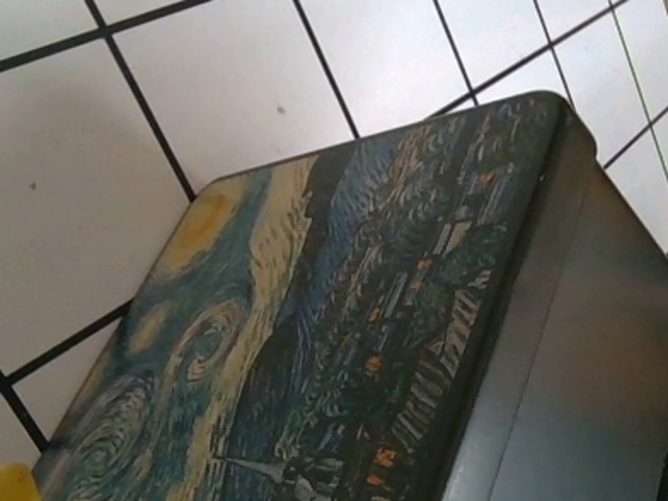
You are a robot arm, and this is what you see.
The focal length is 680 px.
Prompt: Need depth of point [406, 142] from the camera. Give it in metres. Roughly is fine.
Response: 0.19 metres

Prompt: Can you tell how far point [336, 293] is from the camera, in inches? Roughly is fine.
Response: 7 inches

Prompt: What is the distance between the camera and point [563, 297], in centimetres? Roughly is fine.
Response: 15 centimetres

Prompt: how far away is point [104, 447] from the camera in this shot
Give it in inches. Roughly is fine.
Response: 8 inches

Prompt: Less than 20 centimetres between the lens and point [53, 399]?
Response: no

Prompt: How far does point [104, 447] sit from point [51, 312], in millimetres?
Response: 65 millimetres

